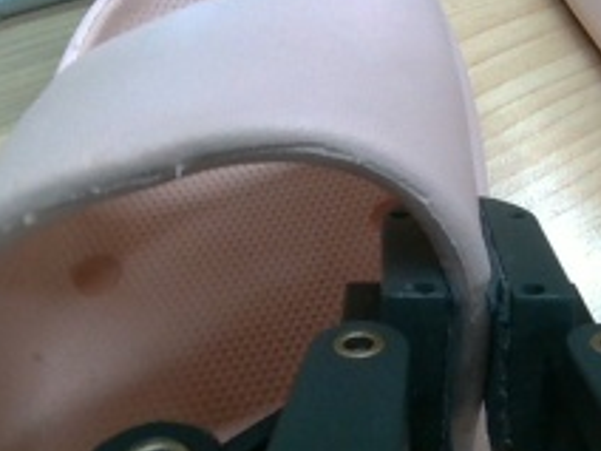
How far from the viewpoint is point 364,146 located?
0.084 meters

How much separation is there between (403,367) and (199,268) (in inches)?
3.21

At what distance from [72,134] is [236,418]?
69 mm

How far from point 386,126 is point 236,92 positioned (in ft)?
0.071

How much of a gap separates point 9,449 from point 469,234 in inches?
3.43

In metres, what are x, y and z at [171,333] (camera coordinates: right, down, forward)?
(-0.027, 0.023, 0.138)

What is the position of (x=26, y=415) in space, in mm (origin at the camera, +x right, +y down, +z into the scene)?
(-48, 34, 118)

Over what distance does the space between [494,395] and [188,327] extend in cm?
7.7

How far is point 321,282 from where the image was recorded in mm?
140

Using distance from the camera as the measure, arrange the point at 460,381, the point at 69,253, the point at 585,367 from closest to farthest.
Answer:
the point at 585,367, the point at 460,381, the point at 69,253

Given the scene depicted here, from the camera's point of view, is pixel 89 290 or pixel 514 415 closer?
pixel 514 415

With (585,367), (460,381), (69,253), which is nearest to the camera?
(585,367)

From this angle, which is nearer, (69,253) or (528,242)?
(528,242)

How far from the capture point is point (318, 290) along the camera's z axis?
14.0 centimetres

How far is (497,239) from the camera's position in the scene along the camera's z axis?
9.5cm

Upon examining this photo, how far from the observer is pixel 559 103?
0.615 ft

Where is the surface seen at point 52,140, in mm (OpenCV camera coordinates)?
(-34, -12, 95)

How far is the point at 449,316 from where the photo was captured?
0.083 metres

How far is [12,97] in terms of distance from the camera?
0.643 ft

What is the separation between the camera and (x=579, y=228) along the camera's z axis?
6.38 inches

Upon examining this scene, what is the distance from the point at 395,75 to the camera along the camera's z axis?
10.3 centimetres

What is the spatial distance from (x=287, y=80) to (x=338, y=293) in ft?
0.196

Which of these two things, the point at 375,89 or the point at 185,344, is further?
the point at 185,344
